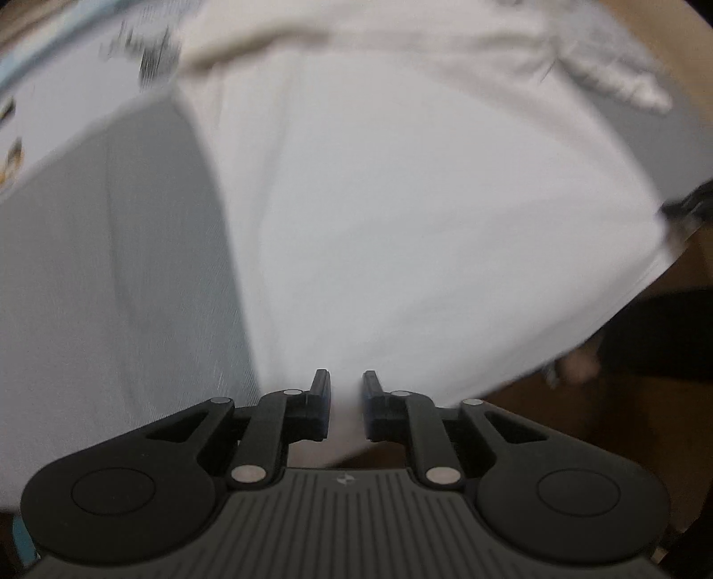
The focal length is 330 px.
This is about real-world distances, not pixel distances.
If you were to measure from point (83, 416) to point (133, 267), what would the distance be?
0.123 m

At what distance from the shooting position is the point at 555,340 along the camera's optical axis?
221mm

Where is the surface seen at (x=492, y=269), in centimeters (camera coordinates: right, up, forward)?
(10.5, 2.1, 22.8)

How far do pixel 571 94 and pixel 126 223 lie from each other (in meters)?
0.521

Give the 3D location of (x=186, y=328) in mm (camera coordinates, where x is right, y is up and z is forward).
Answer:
(-108, -20, 203)

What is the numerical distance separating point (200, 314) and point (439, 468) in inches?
7.39

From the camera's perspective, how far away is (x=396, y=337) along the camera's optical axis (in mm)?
211

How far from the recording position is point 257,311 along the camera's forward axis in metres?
0.209

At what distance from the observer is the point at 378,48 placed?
280 millimetres

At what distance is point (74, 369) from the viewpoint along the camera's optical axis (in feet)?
0.614

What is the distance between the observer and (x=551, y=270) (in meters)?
0.232

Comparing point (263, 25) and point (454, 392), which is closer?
point (454, 392)

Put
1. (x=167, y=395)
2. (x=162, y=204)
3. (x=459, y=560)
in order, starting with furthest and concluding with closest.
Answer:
(x=162, y=204)
(x=167, y=395)
(x=459, y=560)

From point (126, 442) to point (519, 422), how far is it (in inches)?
4.03

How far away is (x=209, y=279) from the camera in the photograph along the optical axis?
21.2 cm

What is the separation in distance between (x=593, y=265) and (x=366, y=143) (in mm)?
227

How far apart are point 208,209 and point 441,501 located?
234 millimetres

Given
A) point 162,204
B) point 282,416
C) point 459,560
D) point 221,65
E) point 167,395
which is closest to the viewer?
point 459,560

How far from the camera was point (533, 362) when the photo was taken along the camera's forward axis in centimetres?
21.6

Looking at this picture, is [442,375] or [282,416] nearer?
[282,416]

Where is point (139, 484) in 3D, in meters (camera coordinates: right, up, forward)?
(-0.042, -0.037, 0.049)

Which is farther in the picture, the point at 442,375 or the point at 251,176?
the point at 251,176

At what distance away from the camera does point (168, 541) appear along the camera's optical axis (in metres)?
0.037
